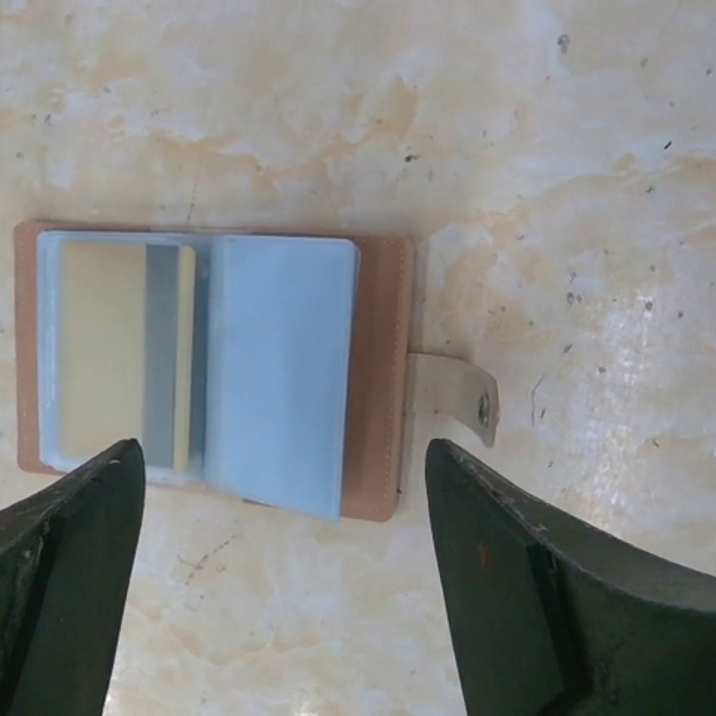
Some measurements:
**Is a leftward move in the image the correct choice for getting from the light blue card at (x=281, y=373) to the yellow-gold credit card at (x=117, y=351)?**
yes

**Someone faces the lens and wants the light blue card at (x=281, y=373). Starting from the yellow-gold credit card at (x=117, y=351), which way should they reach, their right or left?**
left

